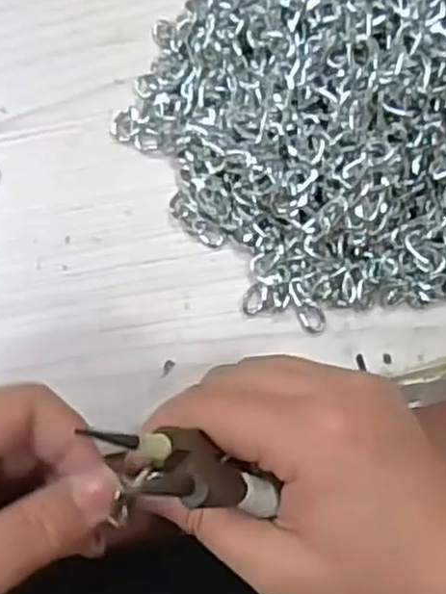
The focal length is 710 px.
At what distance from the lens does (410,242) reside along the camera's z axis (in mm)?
327

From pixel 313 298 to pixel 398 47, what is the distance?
11.0 cm

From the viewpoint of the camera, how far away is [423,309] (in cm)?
33.8

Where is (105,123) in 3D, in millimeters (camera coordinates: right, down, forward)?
(-55, -81, 356)

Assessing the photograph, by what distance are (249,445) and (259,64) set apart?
6.87 inches

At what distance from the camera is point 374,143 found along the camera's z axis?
0.999 ft

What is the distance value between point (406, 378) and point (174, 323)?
4.41 inches

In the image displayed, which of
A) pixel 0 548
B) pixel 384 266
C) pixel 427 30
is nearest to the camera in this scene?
pixel 0 548

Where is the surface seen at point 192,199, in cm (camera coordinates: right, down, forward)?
(-1.4, -4.4, 34.0)

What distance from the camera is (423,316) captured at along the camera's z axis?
337 mm

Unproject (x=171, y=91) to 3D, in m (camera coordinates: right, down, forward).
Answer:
(-0.023, -0.094, 0.349)

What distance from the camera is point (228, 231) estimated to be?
338mm

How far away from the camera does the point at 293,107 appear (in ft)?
1.035

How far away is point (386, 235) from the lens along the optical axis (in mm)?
323

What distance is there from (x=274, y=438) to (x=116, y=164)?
18.2 cm

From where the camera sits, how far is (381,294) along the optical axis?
333 mm

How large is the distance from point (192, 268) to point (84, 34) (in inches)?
4.93

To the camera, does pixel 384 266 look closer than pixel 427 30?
No

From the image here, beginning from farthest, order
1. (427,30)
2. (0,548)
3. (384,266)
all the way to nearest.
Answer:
(384,266), (427,30), (0,548)

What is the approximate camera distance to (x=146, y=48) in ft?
1.189

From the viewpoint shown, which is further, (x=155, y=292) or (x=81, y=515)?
(x=155, y=292)

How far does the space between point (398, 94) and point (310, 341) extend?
4.39 inches

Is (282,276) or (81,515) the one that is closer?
(81,515)
